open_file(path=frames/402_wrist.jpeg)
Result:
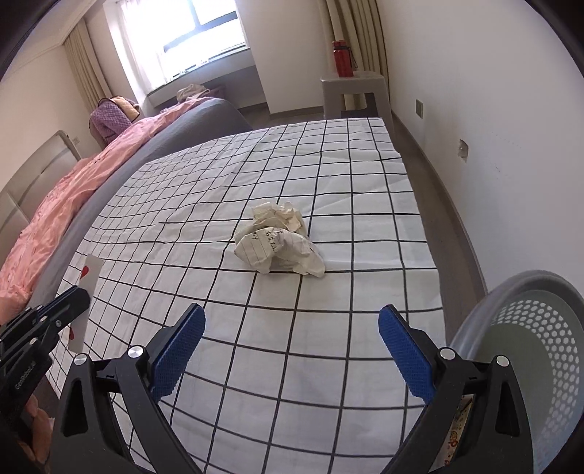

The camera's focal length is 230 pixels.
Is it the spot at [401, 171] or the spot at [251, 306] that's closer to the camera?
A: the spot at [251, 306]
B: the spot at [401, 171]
A

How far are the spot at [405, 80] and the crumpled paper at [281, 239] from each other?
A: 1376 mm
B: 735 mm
A

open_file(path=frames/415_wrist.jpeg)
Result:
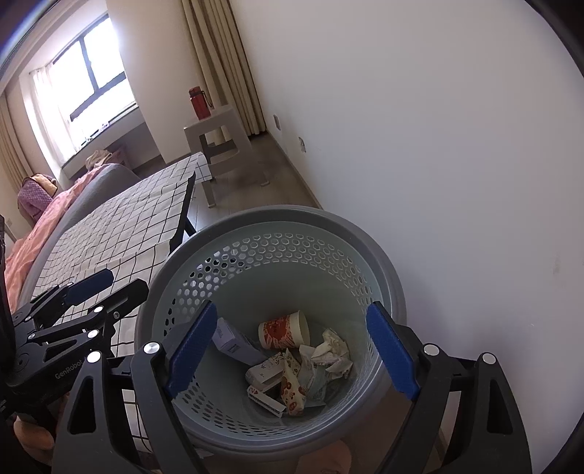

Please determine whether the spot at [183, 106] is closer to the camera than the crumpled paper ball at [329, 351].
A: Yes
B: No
B

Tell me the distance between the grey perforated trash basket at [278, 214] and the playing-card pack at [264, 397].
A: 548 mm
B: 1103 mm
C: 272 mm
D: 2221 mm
C

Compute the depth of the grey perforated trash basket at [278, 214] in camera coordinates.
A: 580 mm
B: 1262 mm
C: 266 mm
C

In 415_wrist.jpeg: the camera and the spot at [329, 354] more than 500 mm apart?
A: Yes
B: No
B

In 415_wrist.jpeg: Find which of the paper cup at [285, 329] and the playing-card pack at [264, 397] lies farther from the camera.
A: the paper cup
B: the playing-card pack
A

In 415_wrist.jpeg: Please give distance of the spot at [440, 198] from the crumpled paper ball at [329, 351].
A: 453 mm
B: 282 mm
B

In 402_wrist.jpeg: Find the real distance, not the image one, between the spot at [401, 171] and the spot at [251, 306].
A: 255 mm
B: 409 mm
A

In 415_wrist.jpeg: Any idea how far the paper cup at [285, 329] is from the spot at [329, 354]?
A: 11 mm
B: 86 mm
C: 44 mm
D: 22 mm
B

